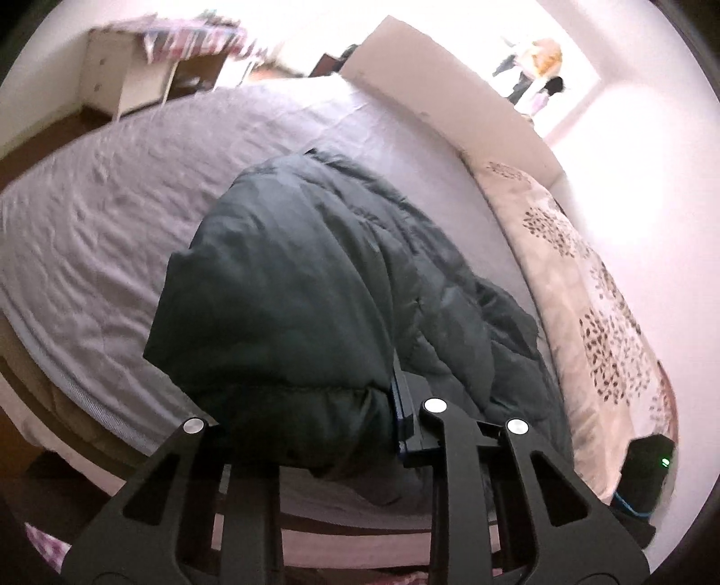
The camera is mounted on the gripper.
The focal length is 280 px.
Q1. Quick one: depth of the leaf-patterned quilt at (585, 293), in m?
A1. 0.717 m

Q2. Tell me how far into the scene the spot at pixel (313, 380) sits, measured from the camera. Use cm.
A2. 7.2 cm

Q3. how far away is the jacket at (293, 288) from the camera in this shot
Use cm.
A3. 7.9 cm

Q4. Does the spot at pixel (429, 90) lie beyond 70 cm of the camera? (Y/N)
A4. Y

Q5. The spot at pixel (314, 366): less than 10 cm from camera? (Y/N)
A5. Y

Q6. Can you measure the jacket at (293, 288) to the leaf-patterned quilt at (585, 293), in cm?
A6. 104.2 cm

